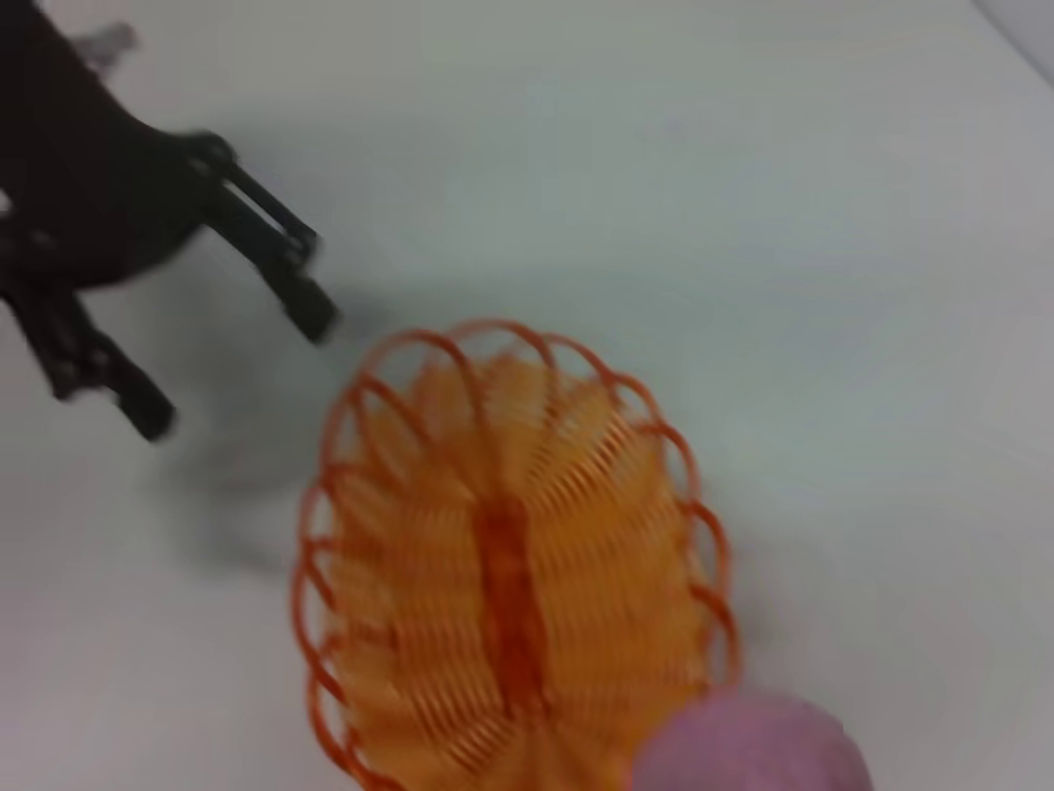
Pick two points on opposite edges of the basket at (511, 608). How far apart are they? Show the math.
Real size ≈ 13.8 cm
Edges: (300, 556), (728, 556)
Apparent size = 728 - 300 = 428 px
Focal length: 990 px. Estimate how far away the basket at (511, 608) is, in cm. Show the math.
Depth = focal length × real size / apparent size = 990 × 13.8 / 428 = 31.9 cm
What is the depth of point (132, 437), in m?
0.370
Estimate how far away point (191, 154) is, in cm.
32.0
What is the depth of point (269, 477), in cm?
36.0
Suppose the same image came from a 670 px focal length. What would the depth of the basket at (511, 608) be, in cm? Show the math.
Depth = focal length × real size / apparent size = 670 × 13.8 / 428 = 21.6 cm
